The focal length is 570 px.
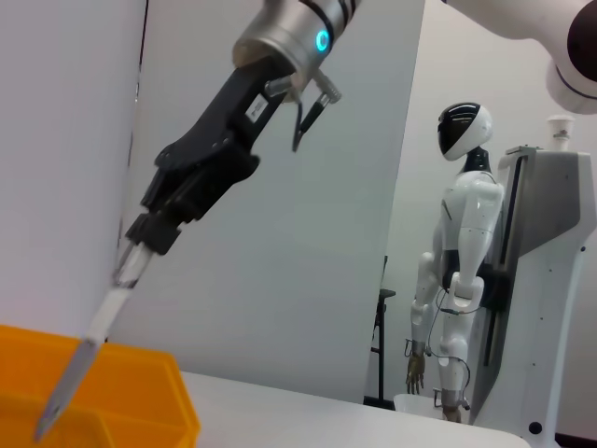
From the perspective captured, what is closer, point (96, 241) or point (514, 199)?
point (96, 241)

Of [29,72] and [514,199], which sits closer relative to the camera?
[29,72]

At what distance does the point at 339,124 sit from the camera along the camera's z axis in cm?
82.3

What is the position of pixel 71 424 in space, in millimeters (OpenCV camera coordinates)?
(-145, 130, 376)

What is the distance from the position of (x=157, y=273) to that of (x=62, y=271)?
17.5 centimetres

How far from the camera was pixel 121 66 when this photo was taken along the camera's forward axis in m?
0.789

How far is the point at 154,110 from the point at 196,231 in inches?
7.51

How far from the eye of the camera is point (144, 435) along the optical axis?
49.9 centimetres

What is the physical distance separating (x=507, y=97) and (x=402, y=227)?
0.762 m

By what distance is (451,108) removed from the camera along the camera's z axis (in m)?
2.066

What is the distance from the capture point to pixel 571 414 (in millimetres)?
2719

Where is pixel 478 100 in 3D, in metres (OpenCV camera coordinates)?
(0.864, -0.585, 2.651)

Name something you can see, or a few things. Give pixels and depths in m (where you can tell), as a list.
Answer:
- pen [104, 322]
- yellow bin [141, 397]: 0.504 m

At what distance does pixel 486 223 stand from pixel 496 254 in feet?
0.801

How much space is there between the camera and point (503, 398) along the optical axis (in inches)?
79.13

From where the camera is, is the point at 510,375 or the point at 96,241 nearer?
the point at 96,241

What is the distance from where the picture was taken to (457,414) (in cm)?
182.6

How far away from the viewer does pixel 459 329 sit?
183.5cm
